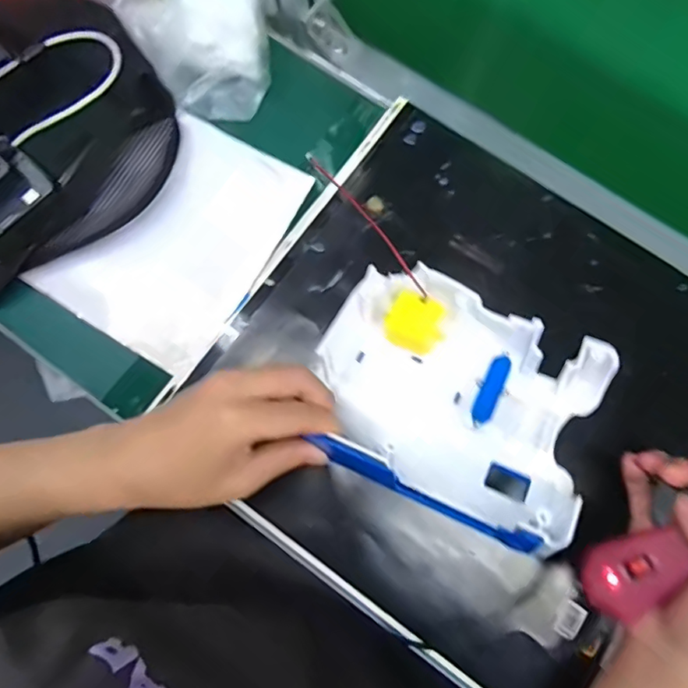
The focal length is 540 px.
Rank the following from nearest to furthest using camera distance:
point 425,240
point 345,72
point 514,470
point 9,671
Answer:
point 9,671, point 514,470, point 425,240, point 345,72

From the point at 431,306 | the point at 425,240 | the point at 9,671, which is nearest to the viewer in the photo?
the point at 9,671

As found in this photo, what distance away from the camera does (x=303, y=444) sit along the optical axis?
0.345 metres

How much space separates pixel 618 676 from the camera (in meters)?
0.333

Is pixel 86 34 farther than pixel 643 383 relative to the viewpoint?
Yes

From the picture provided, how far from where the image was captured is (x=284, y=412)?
1.056ft

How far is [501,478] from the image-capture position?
1.153 feet

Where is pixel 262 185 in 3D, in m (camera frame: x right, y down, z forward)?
(-0.068, -0.138, 0.462)

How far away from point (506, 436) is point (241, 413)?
0.176 metres

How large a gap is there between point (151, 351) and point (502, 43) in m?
0.426

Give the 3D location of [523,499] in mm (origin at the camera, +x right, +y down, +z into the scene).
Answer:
(117, 99, 345)

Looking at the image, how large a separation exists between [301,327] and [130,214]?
180 mm

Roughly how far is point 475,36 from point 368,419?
383 mm

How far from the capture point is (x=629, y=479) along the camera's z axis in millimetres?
357

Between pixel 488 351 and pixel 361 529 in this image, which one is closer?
pixel 488 351

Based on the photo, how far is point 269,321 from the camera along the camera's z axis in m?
0.451

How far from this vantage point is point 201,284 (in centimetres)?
46.2

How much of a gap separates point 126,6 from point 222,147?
0.170 metres

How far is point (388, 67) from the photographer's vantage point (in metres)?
0.499

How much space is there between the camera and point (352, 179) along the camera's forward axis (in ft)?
1.508

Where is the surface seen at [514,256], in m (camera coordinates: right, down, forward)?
(0.145, -0.074, 0.437)

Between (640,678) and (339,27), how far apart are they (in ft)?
1.794

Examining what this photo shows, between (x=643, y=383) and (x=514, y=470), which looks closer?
(x=514, y=470)
